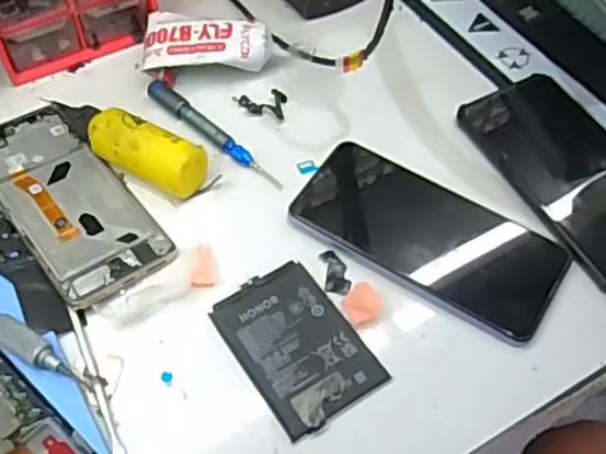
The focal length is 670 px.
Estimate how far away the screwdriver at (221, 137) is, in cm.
46.9
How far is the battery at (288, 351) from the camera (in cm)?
38.7
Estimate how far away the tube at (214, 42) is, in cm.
50.0
